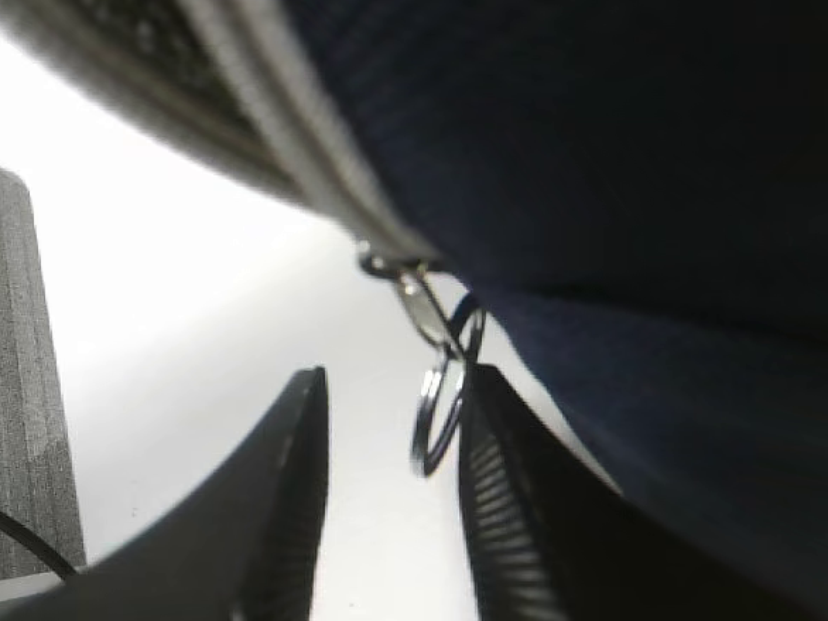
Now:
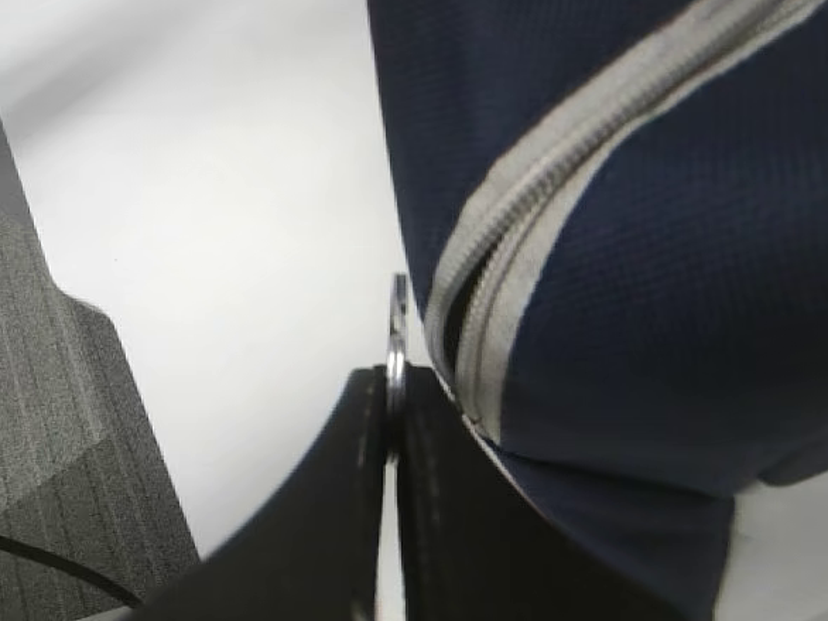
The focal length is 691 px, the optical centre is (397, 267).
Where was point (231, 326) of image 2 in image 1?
[164, 189]
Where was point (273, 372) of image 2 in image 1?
[206, 246]
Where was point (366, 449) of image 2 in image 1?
on the gripper
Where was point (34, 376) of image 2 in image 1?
hidden
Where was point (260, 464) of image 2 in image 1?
[172, 365]
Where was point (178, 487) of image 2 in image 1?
[68, 393]
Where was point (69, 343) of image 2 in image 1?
hidden
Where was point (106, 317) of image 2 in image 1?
[23, 189]
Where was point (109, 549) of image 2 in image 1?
hidden
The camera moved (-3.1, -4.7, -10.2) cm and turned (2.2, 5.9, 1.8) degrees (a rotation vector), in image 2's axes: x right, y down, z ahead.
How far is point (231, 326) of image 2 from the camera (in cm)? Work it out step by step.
Same point in image 1: (164, 189)
Lens distortion: small
Corrected for the turn = (164, 189) rotated by (-2.2, -5.9, -1.8) degrees = (81, 222)
Parallax in x = 81 - 231 = -150 px
Pixels from centre = 81 - 397 = -316 px
Depth = (focal length * move right - pixels from centre * move ahead) / parallax = (691 * (-3.1) - (-316) * (-10.2)) / (-150) = (-2142.1 - 3223.2) / (-150) = -5365.3 / (-150) = 35.8 cm
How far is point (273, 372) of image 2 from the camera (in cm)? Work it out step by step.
Same point in image 1: (206, 246)
Lens distortion: small
Corrected for the turn = (206, 246) rotated by (-2.2, -5.9, -1.8) degrees = (127, 280)
Parallax in x = 127 - 273 = -146 px
Pixels from centre = 127 - 397 = -270 px
Depth = (focal length * move right - pixels from centre * move ahead) / parallax = (691 * (-3.1) - (-270) * (-10.2)) / (-146) = (-2142.1 - 2754) / (-146) = -4896.1 / (-146) = 33.5 cm
